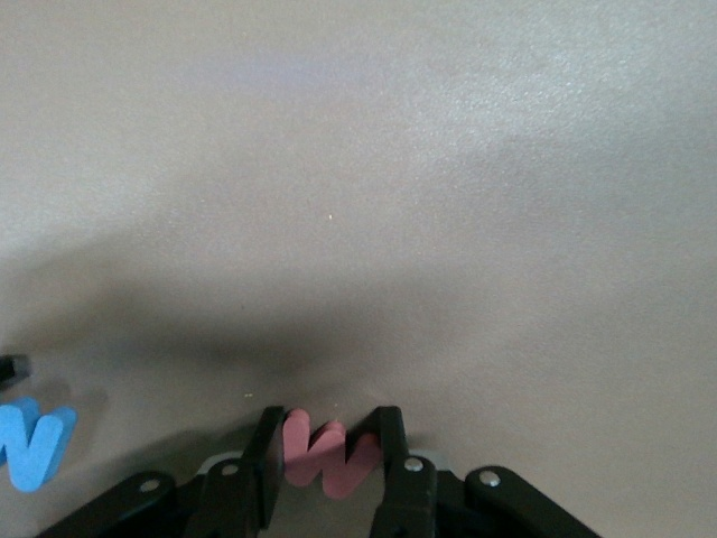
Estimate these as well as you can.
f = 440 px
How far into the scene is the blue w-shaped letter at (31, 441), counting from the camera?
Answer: 15.2 cm
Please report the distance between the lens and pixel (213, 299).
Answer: 15.3 cm
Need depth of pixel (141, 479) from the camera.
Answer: 10.7 cm
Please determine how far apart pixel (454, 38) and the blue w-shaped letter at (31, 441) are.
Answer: 20.1 cm
